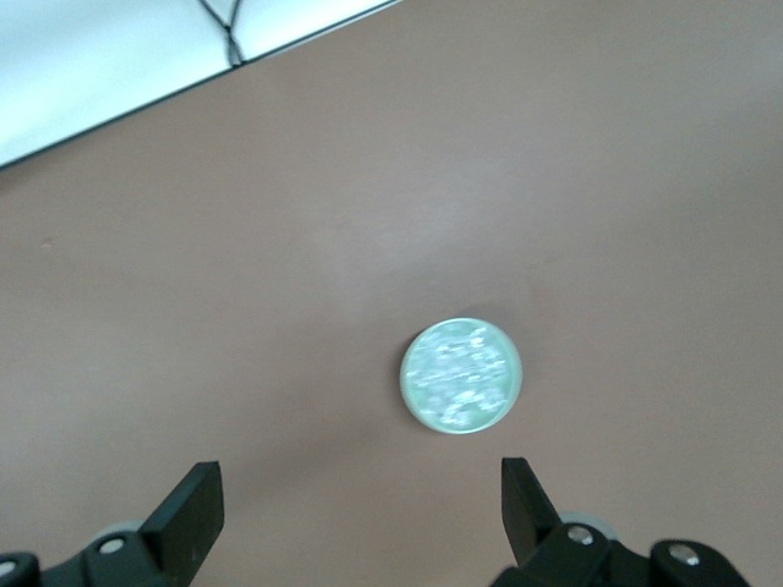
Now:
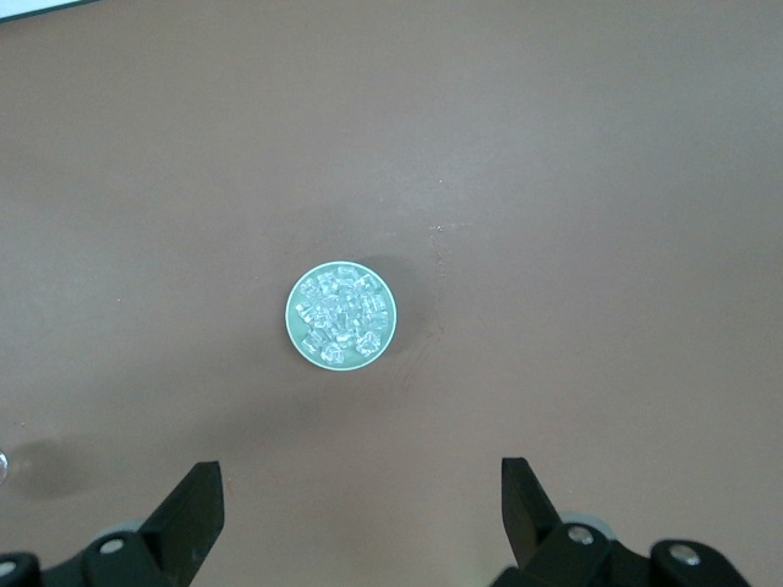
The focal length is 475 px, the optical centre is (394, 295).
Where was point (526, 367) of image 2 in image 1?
[645, 388]
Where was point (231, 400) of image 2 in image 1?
[352, 484]
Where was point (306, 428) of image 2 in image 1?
[435, 498]
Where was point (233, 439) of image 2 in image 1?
[360, 526]
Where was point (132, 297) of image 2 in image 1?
[232, 398]
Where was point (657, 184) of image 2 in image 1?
[735, 179]
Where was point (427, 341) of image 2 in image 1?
[542, 382]
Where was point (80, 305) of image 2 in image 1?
[178, 416]
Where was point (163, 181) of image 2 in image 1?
[245, 272]
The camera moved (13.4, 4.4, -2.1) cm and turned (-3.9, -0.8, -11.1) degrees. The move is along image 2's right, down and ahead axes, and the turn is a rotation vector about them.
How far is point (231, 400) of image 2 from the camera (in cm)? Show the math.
In image 1: (352, 484)
Lens distortion: small
With the camera's turn undone = (352, 484) rotated by (3.9, 0.8, 11.1) degrees = (328, 437)
Parallax in x = 328 - 231 = 97 px
Pixels from centre = 328 - 394 = -66 px
Depth = (focal length · move right - pixels from centre · move ahead) / parallax = (475 · 13.4 - (-66) · (-2.1)) / 97 = (6365 - 138.6) / 97 = 6226.4 / 97 = 64.2 cm
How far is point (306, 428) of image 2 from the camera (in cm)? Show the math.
In image 1: (435, 498)
Lens distortion: small
With the camera's turn undone = (435, 498) rotated by (3.9, 0.8, 11.1) degrees = (405, 466)
Parallax in x = 405 - 306 = 99 px
Pixels from centre = 405 - 394 = 11 px
Depth = (focal length · move right - pixels from centre · move ahead) / parallax = (475 · 13.4 - 11 · (-2.1)) / 99 = (6365 - (-23.1)) / 99 = 6388.1 / 99 = 64.5 cm
